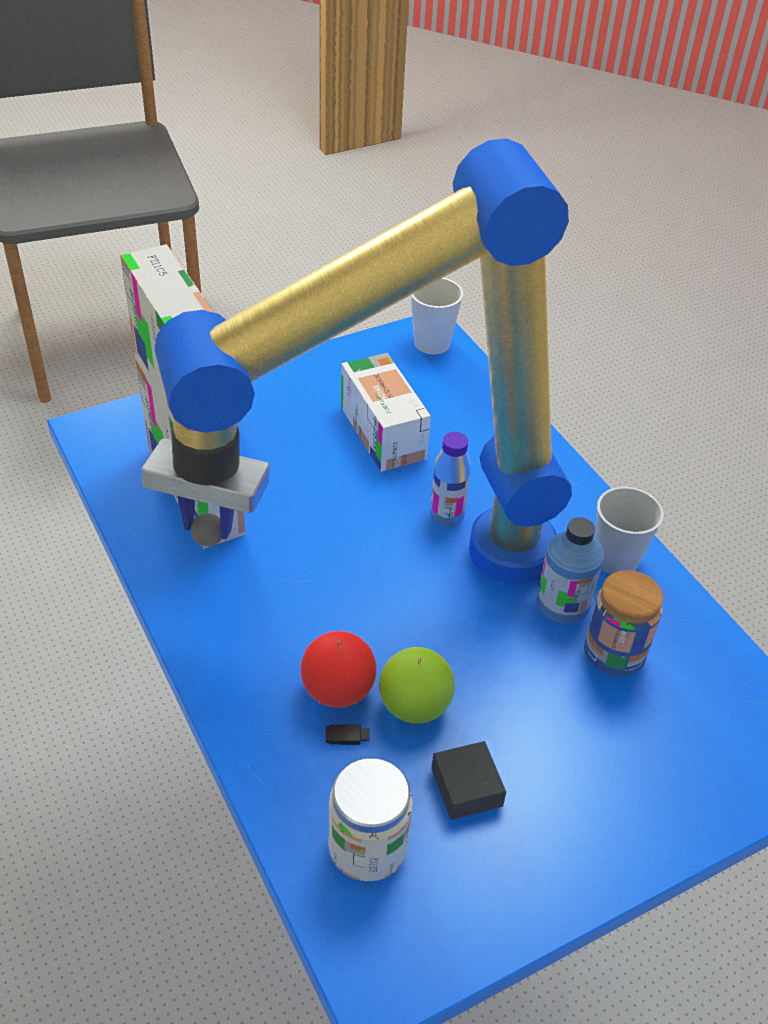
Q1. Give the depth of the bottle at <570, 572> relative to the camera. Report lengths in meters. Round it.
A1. 1.2

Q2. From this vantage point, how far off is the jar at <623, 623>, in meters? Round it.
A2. 1.2

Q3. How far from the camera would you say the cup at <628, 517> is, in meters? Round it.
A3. 1.4

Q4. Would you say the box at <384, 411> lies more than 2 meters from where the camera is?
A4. nope

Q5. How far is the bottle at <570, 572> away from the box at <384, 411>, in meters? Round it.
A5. 0.3

